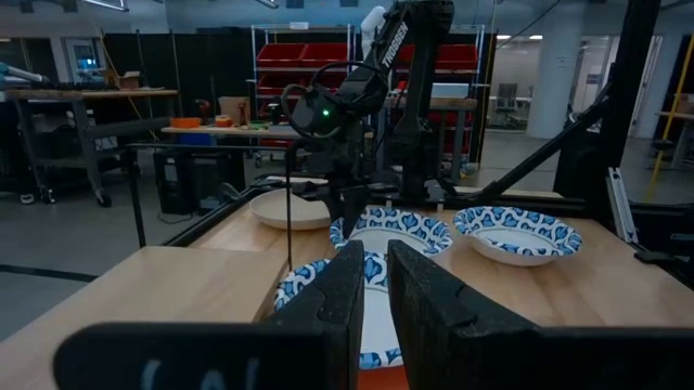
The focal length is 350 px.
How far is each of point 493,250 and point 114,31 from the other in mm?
4957

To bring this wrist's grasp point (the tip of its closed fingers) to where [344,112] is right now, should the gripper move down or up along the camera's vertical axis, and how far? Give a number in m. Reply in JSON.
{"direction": "up", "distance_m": 0.152}

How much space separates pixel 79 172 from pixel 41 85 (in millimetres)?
826

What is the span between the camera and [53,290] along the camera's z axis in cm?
183.6

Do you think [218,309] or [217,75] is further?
[217,75]

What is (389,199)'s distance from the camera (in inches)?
29.91

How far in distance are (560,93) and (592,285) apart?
4.414m

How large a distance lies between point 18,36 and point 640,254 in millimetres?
5695

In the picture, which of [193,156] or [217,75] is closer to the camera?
[193,156]

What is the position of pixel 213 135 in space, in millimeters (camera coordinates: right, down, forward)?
(-1124, -519, 2887)

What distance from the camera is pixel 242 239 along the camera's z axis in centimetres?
58.7

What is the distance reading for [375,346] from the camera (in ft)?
1.146

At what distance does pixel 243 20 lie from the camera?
156.32 inches

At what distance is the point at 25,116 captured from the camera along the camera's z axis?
2.905m

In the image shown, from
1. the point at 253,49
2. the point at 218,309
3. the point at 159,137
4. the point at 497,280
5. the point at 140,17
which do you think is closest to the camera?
the point at 218,309

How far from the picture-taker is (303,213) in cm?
70.3

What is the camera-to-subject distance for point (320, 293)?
0.233 feet

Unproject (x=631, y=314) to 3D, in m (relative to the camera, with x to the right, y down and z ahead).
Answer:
(0.334, 0.137, 0.411)

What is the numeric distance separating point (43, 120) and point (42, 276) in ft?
6.255

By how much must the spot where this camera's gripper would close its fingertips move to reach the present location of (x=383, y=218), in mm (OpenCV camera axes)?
(46, 13, 474)

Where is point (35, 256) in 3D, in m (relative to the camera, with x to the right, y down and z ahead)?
(-1.978, 0.361, 2.187)

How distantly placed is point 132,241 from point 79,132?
1.287 meters

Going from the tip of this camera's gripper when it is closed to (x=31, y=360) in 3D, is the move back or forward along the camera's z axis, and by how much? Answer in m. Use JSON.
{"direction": "forward", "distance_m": 0.159}

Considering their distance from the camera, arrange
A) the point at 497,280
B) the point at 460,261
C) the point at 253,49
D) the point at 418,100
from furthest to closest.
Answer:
the point at 253,49 → the point at 418,100 → the point at 460,261 → the point at 497,280

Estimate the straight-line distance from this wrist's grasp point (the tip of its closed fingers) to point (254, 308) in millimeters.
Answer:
262

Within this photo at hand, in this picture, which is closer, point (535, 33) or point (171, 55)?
point (171, 55)

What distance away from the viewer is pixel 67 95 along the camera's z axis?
2804 mm
